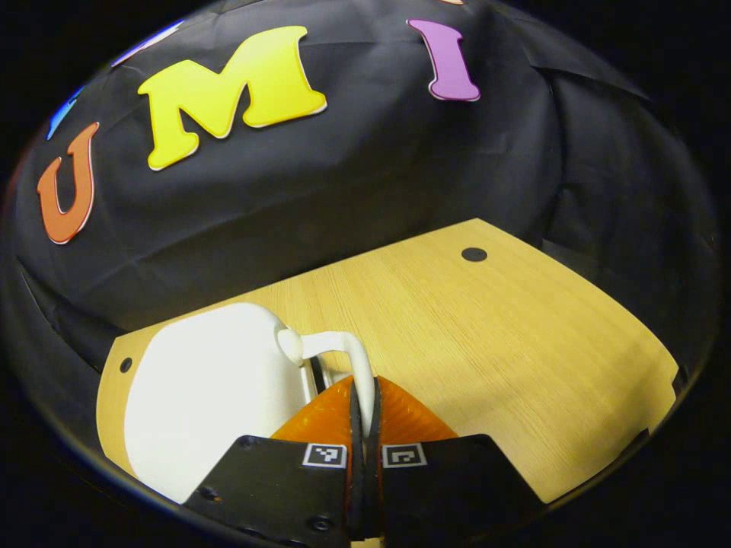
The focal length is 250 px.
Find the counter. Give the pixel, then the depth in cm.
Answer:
[509, 350], 27.2 cm

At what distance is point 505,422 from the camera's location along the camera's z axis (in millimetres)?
193

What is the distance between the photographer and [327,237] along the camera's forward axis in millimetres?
475

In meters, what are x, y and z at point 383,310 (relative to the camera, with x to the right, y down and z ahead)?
(0.028, 0.065, 0.380)

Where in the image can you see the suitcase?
(212, 388)

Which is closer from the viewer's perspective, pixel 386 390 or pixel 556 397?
pixel 386 390

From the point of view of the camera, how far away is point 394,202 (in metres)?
0.481

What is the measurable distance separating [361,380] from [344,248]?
404 mm

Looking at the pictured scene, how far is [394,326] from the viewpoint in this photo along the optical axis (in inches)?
13.77

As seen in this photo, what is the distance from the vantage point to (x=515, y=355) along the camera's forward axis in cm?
26.3

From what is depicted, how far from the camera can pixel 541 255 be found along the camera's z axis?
0.418m

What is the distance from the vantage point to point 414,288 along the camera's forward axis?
409 millimetres

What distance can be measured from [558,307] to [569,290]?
61mm

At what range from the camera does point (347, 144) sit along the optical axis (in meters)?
0.378

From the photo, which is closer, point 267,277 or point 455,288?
point 455,288

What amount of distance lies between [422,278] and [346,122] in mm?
348

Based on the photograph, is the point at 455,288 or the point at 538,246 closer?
the point at 455,288

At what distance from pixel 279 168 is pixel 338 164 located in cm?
10.4

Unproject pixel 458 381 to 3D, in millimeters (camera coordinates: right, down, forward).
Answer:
(113, 149, 255)
